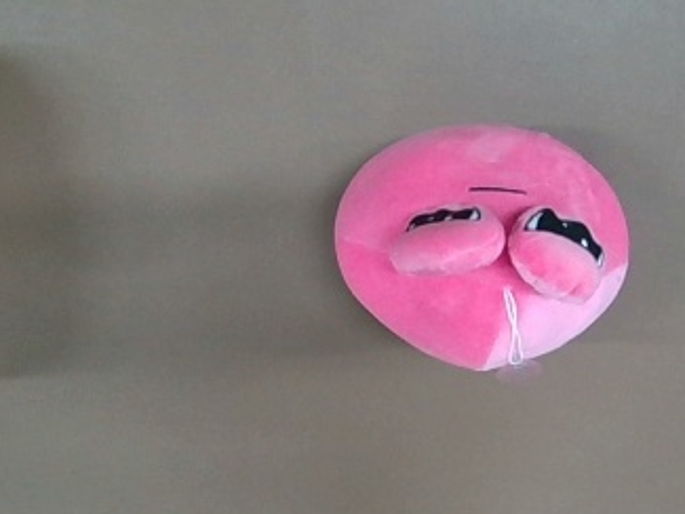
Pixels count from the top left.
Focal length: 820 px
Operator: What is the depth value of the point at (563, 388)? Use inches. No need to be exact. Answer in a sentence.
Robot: The point at (563, 388) has a depth from the camera of 24 inches.
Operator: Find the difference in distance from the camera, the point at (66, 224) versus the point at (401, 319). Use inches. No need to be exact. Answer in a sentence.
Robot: From the camera, the point at (66, 224) is more distant than the point at (401, 319) by 6 inches.
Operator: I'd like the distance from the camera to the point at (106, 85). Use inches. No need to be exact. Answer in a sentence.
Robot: Relative to the camera, the point at (106, 85) sits at a depth of 24 inches.
